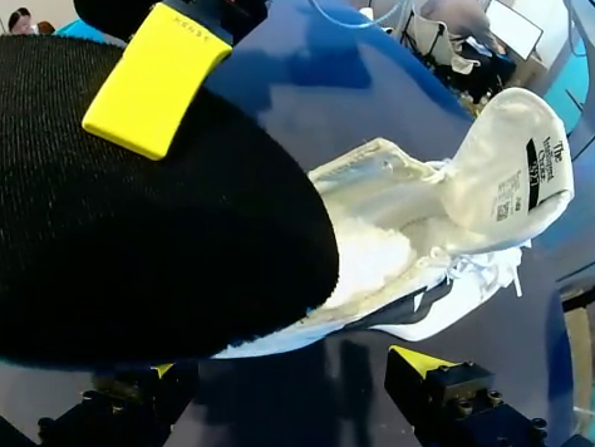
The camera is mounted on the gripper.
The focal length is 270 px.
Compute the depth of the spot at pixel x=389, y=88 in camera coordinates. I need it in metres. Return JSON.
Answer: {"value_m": 0.348}
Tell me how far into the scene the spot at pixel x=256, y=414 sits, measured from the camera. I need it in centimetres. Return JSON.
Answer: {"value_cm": 15.2}
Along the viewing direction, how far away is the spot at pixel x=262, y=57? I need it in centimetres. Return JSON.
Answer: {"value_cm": 36.8}
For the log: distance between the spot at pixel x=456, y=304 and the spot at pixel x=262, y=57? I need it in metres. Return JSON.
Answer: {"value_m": 0.423}
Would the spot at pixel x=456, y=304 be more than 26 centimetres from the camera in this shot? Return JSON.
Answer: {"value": false}
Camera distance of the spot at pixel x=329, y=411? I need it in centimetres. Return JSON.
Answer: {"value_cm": 15.6}
